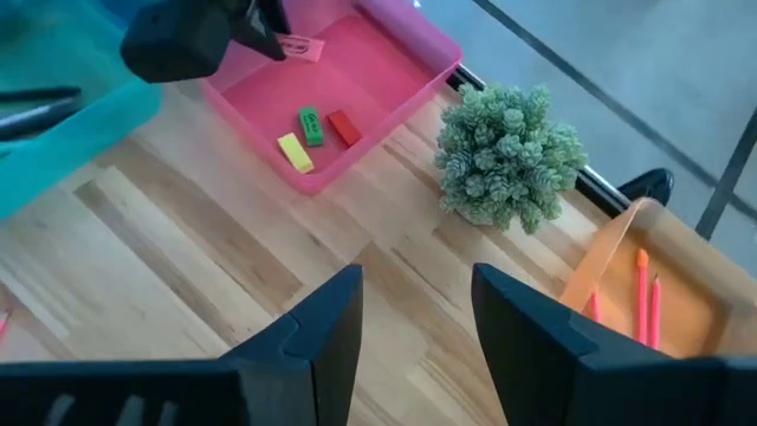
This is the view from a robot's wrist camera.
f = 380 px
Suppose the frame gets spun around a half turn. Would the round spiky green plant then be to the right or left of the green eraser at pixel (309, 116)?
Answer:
left
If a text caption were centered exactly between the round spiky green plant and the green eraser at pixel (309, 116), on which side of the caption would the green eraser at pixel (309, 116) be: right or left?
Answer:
left
